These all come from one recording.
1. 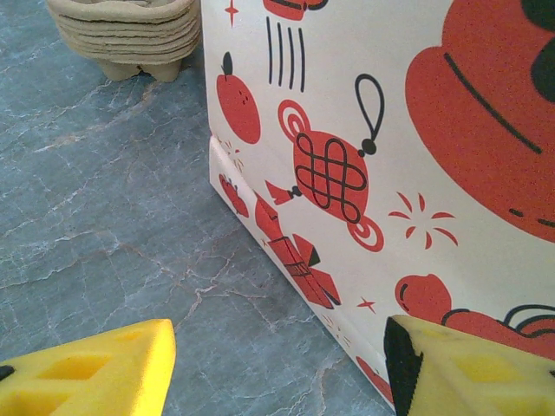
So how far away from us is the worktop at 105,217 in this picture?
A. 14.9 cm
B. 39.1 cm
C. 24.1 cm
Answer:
C
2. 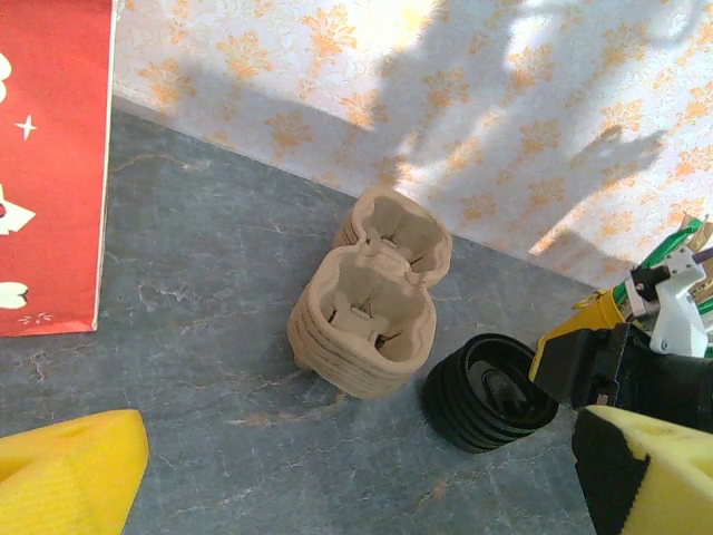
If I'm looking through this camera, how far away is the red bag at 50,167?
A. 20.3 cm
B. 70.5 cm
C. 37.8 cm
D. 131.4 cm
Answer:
A
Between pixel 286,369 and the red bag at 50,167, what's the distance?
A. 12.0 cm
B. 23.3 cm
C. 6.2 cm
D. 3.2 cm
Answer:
B
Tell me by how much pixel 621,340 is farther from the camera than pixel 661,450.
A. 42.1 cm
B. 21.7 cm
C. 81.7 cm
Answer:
B
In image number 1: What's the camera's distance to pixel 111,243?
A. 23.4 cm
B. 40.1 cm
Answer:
A
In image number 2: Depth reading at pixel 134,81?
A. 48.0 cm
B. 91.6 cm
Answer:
A
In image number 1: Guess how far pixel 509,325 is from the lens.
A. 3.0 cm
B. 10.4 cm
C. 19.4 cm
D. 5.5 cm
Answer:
B
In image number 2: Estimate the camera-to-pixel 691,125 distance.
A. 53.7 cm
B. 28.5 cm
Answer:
A
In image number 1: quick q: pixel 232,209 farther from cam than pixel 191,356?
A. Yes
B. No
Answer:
A
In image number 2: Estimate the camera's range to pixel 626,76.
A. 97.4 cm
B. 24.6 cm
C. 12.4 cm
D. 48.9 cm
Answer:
D
